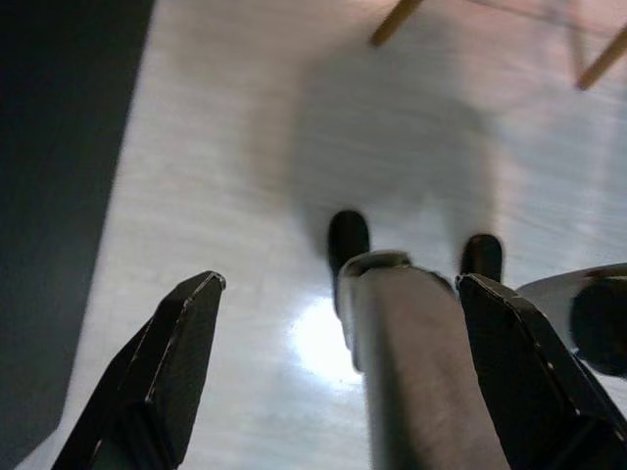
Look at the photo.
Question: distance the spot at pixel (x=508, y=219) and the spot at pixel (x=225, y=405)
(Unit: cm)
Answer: 51.0 centimetres.

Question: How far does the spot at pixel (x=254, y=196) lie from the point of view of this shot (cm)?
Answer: 58.4 centimetres.

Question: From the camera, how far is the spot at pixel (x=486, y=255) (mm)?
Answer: 592 millimetres.

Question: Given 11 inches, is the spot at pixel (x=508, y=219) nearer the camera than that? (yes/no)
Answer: No.

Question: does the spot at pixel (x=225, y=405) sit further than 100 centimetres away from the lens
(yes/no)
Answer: No.

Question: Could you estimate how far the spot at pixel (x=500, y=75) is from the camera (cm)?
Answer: 58.2 centimetres.

